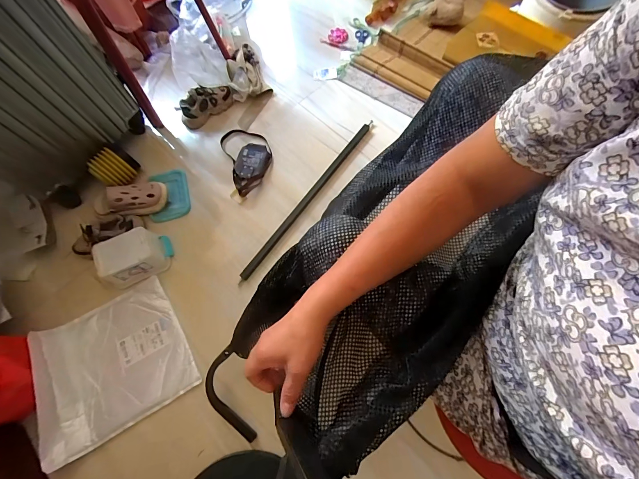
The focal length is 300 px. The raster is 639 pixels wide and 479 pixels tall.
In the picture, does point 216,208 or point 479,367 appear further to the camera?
point 216,208

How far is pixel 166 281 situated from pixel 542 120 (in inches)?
36.31

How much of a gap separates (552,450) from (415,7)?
1493 mm

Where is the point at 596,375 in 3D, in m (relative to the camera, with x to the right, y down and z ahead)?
(0.158, 0.077, 0.173)

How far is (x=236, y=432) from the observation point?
73.8cm

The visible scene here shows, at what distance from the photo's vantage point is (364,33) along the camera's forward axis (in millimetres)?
1215

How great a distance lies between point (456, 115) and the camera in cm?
47.1

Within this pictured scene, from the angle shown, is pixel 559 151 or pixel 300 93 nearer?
pixel 559 151

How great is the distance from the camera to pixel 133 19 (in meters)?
0.809

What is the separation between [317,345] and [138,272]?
2.423ft

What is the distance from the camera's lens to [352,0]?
127.7 cm

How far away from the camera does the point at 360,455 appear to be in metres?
0.305

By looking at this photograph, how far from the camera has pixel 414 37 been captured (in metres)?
1.159

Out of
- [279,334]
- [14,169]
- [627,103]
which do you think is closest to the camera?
[627,103]

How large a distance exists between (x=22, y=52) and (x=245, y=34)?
37.20 inches

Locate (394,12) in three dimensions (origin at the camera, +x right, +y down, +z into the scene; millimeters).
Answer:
(304, -925, 1231)

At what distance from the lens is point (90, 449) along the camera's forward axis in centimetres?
72.9

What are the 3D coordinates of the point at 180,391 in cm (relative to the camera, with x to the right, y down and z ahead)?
(-35.4, 38.7, 77.2)

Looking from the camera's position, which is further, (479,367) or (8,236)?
(8,236)

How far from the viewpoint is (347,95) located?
111.2cm

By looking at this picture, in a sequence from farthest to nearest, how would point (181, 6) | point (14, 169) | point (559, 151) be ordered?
1. point (181, 6)
2. point (14, 169)
3. point (559, 151)

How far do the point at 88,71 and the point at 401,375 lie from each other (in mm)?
1092

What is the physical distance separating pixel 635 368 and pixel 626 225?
0.075 m
